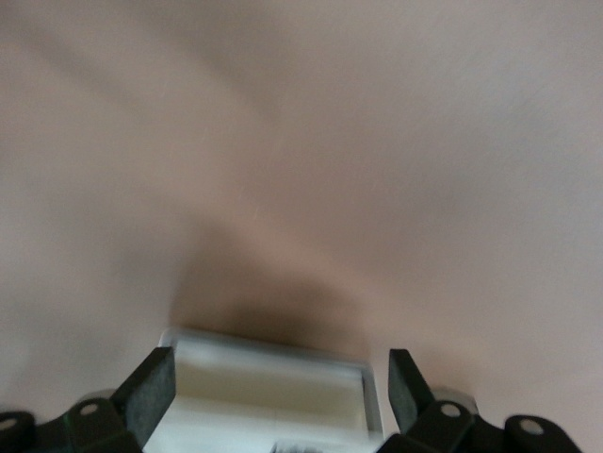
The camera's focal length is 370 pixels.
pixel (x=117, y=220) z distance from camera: 34.3 centimetres
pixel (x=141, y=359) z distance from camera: 49.8 centimetres
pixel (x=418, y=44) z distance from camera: 24.1 centimetres
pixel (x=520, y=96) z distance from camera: 26.1 centimetres
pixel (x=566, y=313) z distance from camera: 41.9 centimetres
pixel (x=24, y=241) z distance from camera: 36.2 centimetres
